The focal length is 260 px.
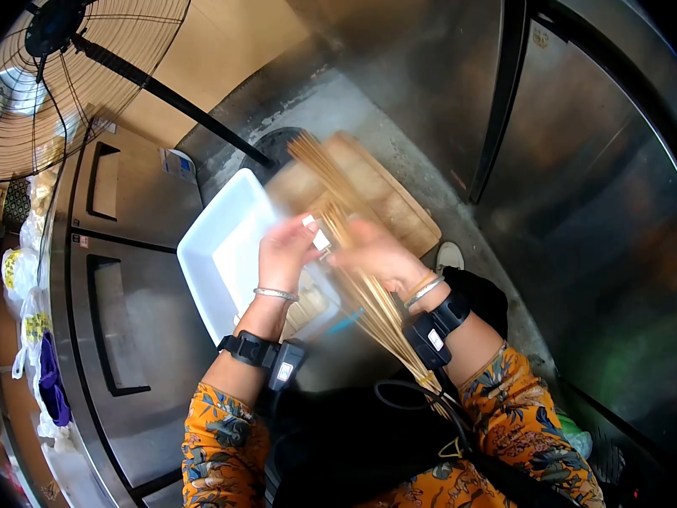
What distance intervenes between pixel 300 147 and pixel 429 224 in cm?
33.1

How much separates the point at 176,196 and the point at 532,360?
139.8 cm

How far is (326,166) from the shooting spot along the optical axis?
53.0cm

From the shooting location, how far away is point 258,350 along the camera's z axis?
10.83 inches

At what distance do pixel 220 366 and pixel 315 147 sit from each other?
478mm

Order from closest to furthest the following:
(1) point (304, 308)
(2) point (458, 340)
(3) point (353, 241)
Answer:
(2) point (458, 340), (3) point (353, 241), (1) point (304, 308)

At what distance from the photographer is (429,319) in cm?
28.0

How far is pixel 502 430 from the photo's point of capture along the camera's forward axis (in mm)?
183

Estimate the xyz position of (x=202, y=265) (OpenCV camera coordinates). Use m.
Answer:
(-0.317, 0.025, 0.549)

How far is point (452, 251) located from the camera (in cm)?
75.6

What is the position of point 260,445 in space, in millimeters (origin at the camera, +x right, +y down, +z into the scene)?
(-106, 263, 274)

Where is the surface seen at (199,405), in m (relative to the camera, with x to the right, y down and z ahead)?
(-0.162, 0.177, 0.235)

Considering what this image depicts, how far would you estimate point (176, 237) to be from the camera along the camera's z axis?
688 mm

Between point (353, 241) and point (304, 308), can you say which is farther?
point (304, 308)

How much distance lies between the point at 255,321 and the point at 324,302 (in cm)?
16.2

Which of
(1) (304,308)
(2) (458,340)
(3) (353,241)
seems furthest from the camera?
(1) (304,308)

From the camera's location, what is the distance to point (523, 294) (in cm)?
81.5

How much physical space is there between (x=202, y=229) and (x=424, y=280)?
482 millimetres

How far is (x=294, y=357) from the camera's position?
28.8 cm

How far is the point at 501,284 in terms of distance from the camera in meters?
0.71

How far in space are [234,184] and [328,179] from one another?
0.20 m

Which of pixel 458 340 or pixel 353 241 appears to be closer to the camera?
pixel 458 340
